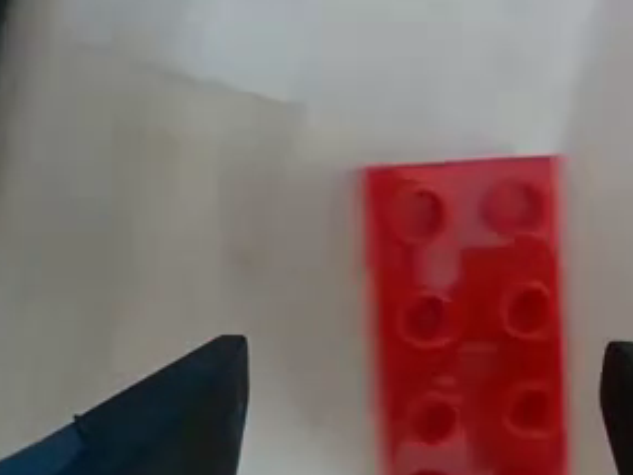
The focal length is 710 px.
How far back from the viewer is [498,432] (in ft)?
0.376

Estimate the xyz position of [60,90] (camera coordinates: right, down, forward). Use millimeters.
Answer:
(-44, -25, 126)

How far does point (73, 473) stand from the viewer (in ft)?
0.216

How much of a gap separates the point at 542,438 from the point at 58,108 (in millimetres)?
100

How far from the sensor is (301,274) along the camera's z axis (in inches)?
5.09

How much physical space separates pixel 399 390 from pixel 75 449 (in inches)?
2.27

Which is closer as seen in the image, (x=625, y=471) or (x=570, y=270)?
(x=625, y=471)

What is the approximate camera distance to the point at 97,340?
129 millimetres

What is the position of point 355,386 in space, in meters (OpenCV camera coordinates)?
(0.008, 0.028, 0.131)

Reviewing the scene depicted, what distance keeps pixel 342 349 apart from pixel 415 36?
58 millimetres

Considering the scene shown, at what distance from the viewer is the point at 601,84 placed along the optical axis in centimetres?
12.8

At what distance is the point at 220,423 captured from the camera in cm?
9.1

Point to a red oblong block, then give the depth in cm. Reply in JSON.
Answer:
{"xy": [467, 351], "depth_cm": 11.3}

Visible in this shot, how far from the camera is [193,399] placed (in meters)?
0.083

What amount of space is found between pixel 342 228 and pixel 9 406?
6.7 cm

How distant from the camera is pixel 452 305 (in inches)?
4.43
